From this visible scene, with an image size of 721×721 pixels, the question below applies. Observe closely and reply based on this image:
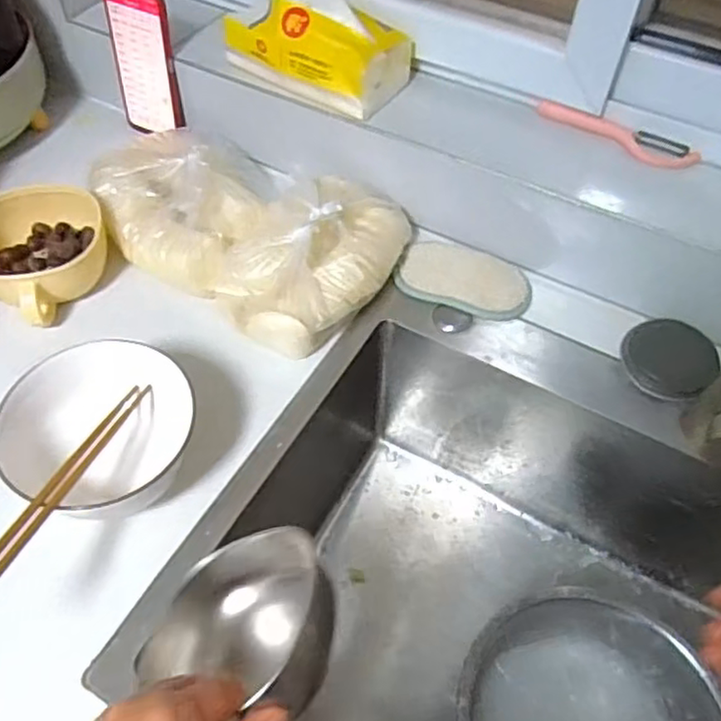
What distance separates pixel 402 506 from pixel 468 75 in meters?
0.46

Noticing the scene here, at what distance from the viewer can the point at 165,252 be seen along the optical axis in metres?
0.61

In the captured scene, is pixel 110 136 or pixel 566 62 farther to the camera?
pixel 110 136

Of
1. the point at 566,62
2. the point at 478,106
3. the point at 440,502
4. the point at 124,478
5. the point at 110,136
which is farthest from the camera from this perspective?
the point at 110,136

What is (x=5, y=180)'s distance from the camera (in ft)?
2.41

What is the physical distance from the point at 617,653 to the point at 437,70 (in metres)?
0.60

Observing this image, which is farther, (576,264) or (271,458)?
(576,264)

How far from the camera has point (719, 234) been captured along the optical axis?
57.4cm

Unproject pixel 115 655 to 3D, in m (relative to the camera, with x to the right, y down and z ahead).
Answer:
(-0.167, 0.200, 0.444)

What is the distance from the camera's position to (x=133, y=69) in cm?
72.2

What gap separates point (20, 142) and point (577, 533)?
2.525 feet

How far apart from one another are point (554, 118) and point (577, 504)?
39.0 centimetres

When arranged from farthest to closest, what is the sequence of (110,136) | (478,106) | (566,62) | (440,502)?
(110,136) → (440,502) → (478,106) → (566,62)

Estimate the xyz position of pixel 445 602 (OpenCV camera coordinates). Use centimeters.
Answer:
(8.9, 25.6, 69.5)

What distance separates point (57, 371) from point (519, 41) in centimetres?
50.7

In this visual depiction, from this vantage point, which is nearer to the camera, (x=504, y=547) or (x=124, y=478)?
(x=124, y=478)

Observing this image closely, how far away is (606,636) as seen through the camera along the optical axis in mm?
637

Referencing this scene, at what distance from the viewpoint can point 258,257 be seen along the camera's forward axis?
60.1 cm

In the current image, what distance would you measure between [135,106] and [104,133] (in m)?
0.09

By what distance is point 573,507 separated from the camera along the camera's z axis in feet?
2.26

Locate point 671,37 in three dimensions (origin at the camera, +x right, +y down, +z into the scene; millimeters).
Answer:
(281, -292, 592)

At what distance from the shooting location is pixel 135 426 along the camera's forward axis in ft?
1.74

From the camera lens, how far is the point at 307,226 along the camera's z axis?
58.7cm
